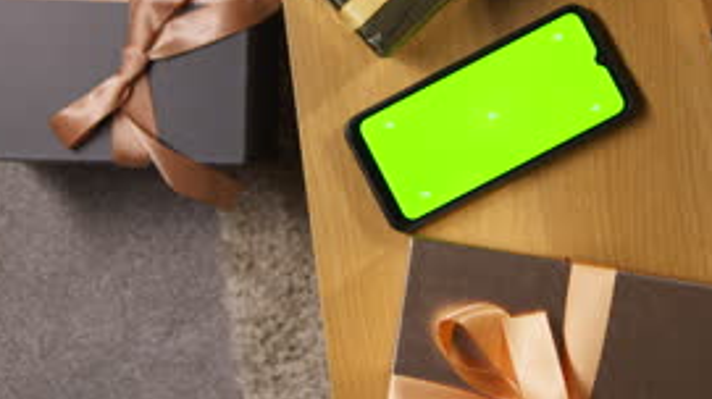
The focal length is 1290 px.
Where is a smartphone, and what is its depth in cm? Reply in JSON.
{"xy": [489, 116], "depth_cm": 75.3}
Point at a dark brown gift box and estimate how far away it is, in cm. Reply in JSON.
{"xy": [90, 35], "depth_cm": 86.1}
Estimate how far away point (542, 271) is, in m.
0.719
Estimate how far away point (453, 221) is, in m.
0.756
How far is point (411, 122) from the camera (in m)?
0.757
